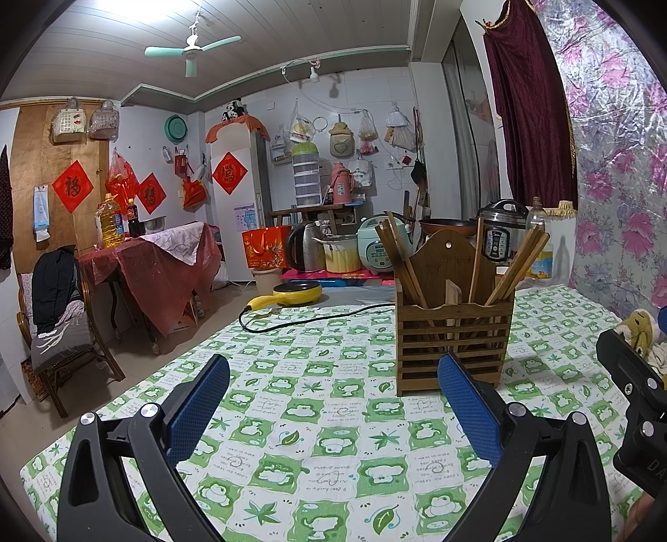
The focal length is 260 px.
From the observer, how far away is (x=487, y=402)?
65mm

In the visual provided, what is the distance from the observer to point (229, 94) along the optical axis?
208.7 centimetres

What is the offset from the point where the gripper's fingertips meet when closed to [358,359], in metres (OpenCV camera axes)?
(0.037, 0.082, 0.260)

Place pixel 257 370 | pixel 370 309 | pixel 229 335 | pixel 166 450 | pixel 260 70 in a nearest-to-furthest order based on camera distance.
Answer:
pixel 166 450 → pixel 257 370 → pixel 229 335 → pixel 370 309 → pixel 260 70

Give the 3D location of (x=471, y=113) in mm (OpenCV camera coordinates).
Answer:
(1286, -1612, 1760)

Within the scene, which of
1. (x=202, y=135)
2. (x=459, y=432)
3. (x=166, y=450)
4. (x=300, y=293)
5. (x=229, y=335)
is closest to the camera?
(x=166, y=450)

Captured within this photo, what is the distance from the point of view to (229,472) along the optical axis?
177 mm

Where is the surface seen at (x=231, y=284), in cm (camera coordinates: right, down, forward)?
(-115.6, 0.5, 270.8)

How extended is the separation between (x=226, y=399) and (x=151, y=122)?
302.2 centimetres

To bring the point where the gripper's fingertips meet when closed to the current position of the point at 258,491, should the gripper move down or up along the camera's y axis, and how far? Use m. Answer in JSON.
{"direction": "down", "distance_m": 0.143}

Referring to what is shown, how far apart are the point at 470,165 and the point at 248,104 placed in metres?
2.435

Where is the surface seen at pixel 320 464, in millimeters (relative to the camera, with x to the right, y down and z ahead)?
(-14, 167, 196)

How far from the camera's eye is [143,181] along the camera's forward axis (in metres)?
1.899

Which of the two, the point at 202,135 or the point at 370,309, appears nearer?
the point at 370,309

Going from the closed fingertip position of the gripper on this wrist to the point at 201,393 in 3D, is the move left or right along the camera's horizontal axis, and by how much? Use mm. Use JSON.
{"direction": "left", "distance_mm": 47}

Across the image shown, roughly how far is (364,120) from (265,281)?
1.795m

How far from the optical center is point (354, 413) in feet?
0.880

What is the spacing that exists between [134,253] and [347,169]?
172.4 cm

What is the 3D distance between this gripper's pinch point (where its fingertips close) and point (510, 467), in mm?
102

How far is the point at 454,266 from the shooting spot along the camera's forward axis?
306mm

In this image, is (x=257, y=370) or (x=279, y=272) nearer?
(x=257, y=370)

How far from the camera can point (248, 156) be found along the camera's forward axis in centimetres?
214.7

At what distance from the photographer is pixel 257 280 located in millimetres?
2054

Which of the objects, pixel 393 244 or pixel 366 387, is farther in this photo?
pixel 366 387

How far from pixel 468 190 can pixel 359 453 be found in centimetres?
237.1

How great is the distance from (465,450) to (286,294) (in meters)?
0.611

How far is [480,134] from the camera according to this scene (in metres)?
1.820
